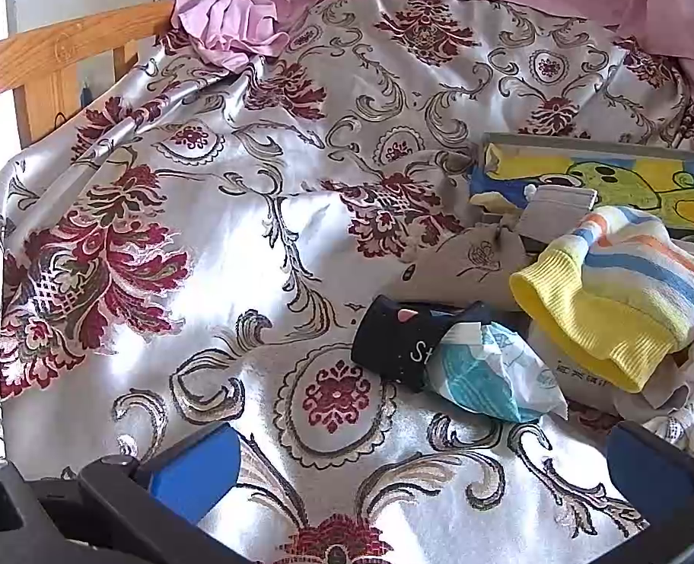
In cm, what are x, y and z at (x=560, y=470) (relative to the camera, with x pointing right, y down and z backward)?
(10.6, 9.5, -26.2)

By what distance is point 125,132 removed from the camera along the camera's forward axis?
0.520 metres

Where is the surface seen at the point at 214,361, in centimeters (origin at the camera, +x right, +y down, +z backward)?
(-7.8, 4.6, -32.6)

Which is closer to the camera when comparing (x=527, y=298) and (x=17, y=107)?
(x=527, y=298)

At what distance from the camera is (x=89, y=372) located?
0.285m

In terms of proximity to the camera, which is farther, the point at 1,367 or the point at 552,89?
the point at 552,89

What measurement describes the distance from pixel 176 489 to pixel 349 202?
1.287 feet

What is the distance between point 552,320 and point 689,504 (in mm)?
244

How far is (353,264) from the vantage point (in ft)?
1.493

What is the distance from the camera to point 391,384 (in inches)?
12.00

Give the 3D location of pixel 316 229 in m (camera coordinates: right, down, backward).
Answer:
(-0.025, -0.041, -0.449)

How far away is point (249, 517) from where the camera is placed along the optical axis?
0.236m

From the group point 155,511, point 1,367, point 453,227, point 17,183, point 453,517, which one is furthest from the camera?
point 453,227

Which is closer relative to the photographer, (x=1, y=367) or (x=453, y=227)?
(x=1, y=367)

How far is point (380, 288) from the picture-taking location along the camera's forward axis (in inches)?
16.97

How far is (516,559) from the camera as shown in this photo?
223mm

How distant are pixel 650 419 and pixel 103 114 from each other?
632mm

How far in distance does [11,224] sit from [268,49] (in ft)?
1.898

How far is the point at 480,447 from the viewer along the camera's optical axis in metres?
0.282

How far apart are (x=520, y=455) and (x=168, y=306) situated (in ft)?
0.718

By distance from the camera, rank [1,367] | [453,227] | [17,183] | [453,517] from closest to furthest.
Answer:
[453,517]
[1,367]
[17,183]
[453,227]

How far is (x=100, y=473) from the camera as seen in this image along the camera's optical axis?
0.307 ft

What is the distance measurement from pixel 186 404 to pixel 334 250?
20.9 centimetres
